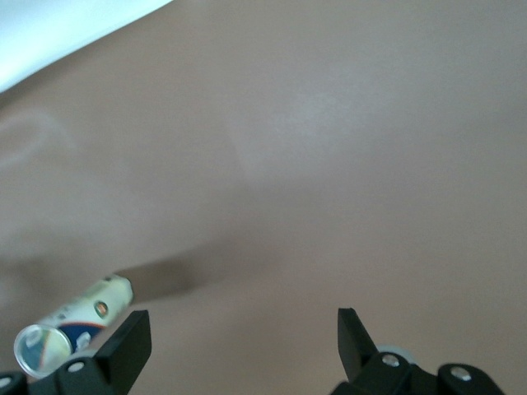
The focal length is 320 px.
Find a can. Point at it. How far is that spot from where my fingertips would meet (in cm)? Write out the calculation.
Where the fingertips would meet: at (244, 314), depth ≈ 16.4 cm
Can: at (78, 317), depth ≈ 46.2 cm
Forward = object depth − fingertip depth = 46.2 − 16.4 = 29.8 cm
Right of the fingertips ≈ -26.3 cm
Down from the fingertips ≈ 11.4 cm
Straight-line distance = √(forward² + right² + down²) = √(29.8² + (-26.3)² + 11.4²) = 41.3 cm
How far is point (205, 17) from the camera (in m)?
0.560
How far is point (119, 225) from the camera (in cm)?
61.8
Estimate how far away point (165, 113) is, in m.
0.586
